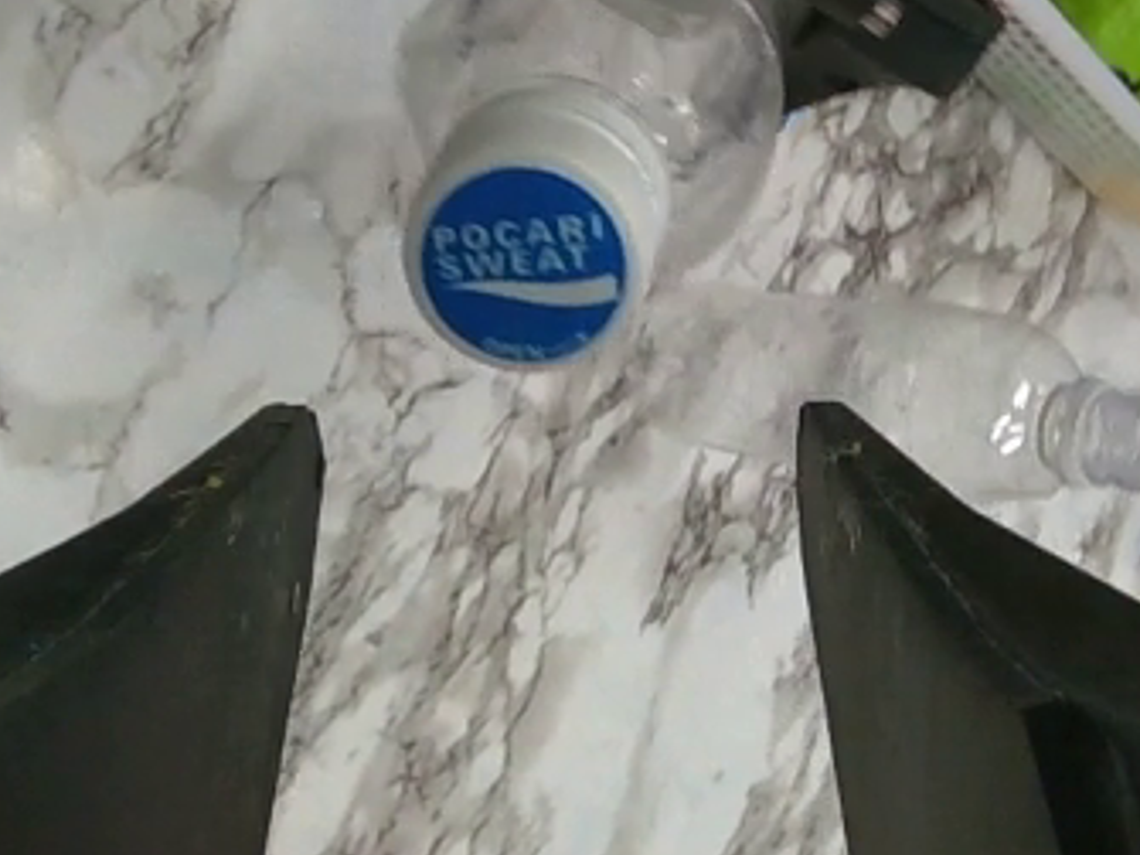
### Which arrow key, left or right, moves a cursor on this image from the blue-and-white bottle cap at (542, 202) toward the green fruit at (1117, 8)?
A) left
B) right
B) right

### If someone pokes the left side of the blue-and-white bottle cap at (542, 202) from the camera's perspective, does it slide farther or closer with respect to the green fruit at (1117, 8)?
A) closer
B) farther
A) closer

